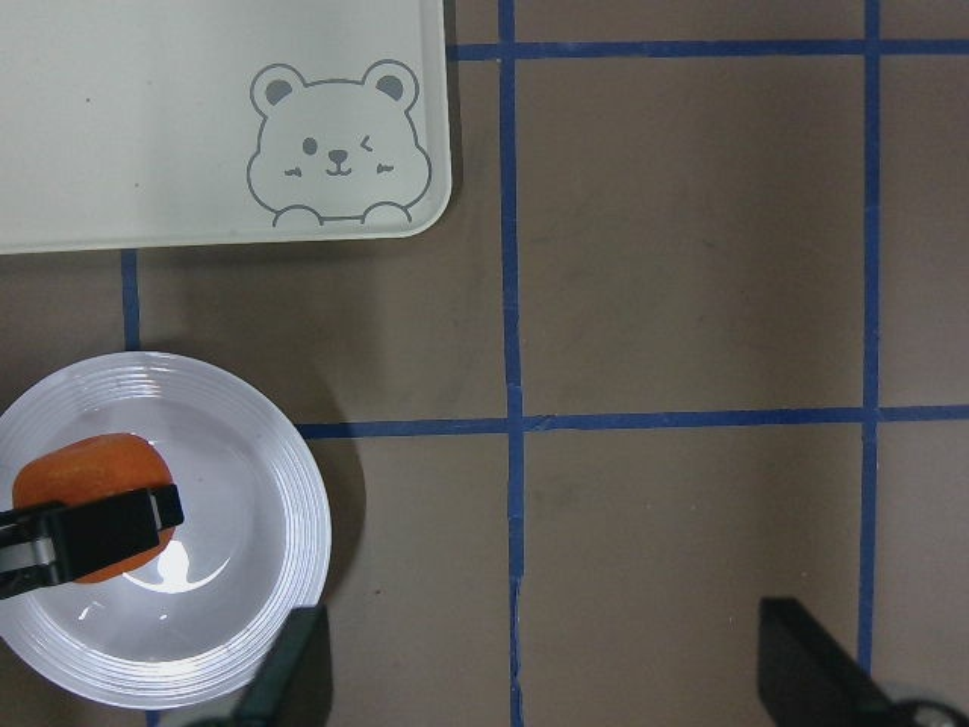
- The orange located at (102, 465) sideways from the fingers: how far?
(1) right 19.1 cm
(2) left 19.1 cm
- 2
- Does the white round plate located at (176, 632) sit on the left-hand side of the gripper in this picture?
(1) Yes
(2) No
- 1
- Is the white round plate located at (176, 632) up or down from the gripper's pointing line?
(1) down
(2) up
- 1
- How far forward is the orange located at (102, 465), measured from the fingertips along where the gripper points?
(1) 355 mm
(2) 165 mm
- 2
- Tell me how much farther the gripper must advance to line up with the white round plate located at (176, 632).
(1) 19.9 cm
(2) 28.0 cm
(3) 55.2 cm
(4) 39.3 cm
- 2
